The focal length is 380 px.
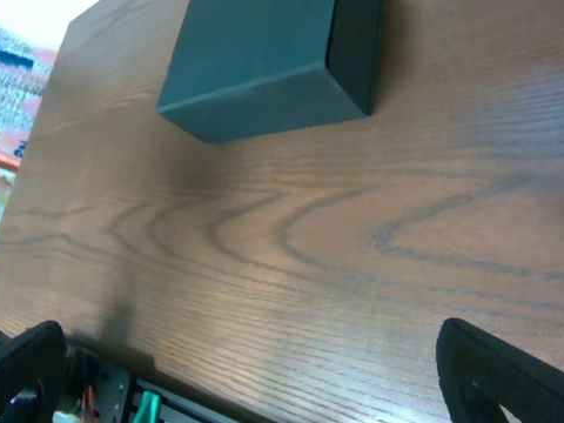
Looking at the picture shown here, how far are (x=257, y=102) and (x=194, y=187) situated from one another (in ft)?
0.527

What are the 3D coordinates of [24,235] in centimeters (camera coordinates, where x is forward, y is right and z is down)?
(73.2, -52.9, 5.0)

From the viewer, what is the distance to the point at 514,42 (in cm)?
30.0

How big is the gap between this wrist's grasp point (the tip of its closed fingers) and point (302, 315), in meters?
0.245

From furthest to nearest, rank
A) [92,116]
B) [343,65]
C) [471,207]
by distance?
[92,116]
[343,65]
[471,207]

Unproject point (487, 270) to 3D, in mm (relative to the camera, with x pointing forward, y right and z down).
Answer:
(266, 135, 39)

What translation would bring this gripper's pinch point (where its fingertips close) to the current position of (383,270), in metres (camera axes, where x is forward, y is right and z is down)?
(0.210, 0.087, 0.012)

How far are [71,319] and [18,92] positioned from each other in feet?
2.927

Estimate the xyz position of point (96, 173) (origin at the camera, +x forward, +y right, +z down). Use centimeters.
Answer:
(62.5, -31.7, -6.6)

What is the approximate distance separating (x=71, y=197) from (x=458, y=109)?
62.6cm

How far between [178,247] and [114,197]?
0.190 m

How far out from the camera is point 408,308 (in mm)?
287

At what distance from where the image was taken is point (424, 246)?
0.293m

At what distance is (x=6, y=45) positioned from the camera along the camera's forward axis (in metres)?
1.036

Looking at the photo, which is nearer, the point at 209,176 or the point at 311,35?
the point at 311,35

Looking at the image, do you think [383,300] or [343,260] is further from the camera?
[343,260]

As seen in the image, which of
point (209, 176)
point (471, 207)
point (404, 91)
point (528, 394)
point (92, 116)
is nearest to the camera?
point (528, 394)

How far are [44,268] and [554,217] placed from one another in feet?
2.335

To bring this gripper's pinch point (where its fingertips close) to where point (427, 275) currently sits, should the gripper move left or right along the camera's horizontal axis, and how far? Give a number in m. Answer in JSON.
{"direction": "right", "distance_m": 0.113}

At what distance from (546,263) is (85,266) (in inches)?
22.04

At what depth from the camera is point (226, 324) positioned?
1.231ft

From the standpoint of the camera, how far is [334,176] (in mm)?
355

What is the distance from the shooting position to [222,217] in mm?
420

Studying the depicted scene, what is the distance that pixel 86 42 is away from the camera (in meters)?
0.847

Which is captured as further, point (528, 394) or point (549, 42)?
point (549, 42)

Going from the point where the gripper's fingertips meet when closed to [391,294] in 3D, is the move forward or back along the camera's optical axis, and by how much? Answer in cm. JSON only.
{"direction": "forward", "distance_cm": 20.1}

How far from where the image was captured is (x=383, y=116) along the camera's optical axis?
0.344 meters
